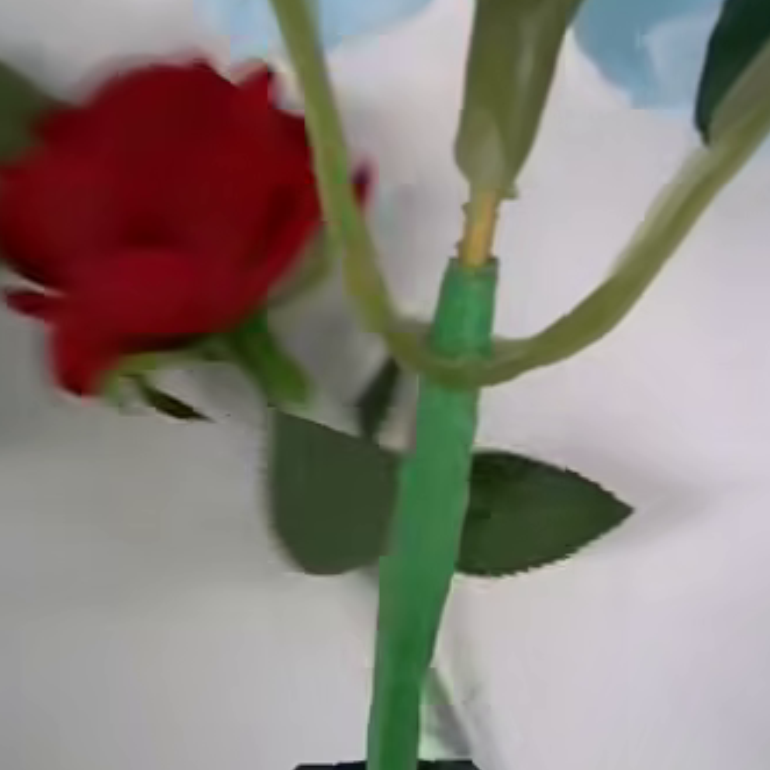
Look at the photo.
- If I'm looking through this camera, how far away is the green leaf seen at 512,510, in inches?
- 8.6 inches
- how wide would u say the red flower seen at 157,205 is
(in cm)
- 7.4 centimeters
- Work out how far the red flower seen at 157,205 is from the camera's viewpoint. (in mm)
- 194 millimeters
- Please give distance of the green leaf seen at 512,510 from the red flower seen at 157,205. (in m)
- 0.108 meters
